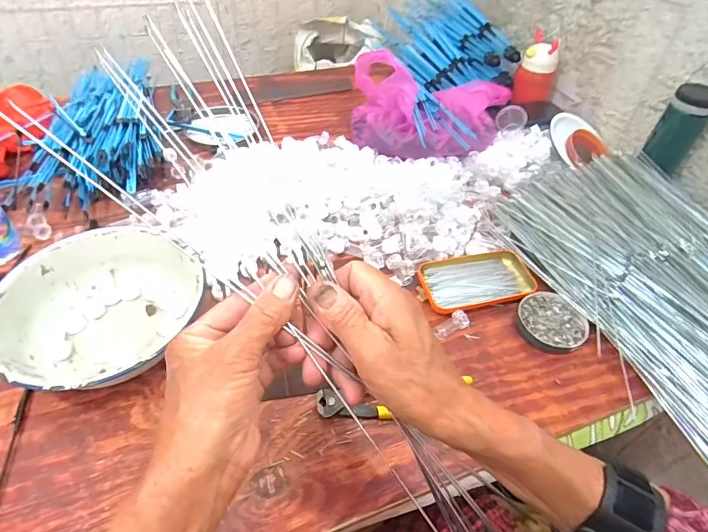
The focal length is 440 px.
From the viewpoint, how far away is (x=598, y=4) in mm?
775

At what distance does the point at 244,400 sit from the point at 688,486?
0.980 meters

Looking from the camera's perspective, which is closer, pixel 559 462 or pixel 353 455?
pixel 559 462

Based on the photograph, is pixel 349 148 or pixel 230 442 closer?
pixel 230 442

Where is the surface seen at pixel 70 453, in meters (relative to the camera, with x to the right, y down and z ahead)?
(-0.268, 0.177, 0.412)

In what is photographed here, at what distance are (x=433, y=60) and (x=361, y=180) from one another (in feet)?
1.529

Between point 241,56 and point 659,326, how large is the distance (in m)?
1.541

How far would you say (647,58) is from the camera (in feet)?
2.334

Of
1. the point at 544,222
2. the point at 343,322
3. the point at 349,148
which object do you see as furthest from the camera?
the point at 349,148

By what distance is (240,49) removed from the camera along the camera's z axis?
156.6 centimetres

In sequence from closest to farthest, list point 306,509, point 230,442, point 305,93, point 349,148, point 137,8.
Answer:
point 230,442, point 306,509, point 349,148, point 305,93, point 137,8

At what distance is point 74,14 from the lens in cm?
145.0

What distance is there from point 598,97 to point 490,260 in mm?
455

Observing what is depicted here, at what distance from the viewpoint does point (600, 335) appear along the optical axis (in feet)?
1.713

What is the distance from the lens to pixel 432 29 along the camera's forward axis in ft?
3.395

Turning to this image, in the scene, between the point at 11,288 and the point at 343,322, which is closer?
the point at 343,322

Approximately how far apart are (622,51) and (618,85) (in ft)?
0.180

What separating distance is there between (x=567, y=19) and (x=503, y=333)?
67.9 cm

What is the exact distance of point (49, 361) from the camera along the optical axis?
1.517ft

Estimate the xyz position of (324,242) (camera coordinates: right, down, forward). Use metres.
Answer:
(-0.040, -0.032, 0.600)

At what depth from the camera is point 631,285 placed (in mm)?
547

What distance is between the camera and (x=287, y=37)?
1.672 meters

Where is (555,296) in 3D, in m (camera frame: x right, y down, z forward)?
(0.257, 0.039, 0.555)
